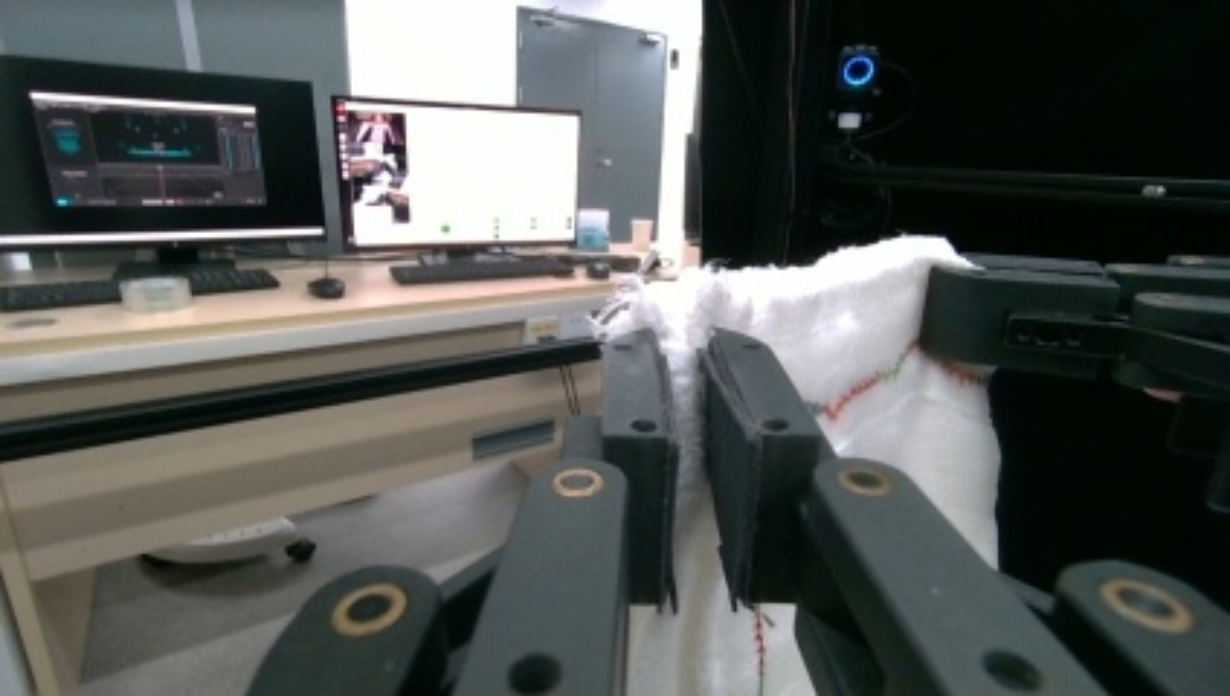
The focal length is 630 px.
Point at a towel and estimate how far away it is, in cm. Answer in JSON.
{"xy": [894, 398], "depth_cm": 17.1}
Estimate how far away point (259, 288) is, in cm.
129.3
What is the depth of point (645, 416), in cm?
7.2
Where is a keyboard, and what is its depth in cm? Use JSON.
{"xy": [65, 294], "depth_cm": 112.0}
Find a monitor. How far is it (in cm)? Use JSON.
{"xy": [453, 169], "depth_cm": 155.5}
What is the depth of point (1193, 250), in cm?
85.7
